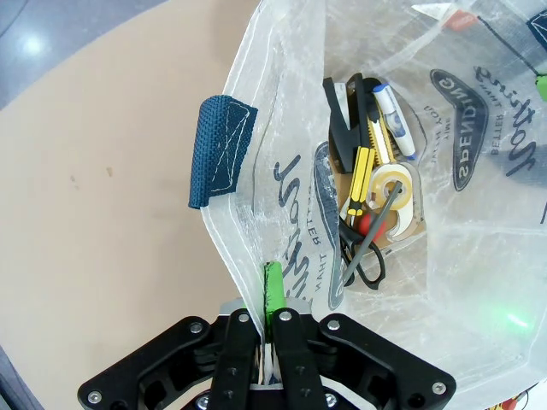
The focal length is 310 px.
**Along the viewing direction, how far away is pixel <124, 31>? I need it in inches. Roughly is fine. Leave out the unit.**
13

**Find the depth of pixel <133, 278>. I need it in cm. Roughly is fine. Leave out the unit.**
36

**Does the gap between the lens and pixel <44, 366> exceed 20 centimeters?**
Yep

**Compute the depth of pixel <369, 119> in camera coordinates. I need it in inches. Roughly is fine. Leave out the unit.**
13

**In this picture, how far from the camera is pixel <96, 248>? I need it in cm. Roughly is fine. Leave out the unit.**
36

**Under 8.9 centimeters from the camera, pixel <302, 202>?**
Nope

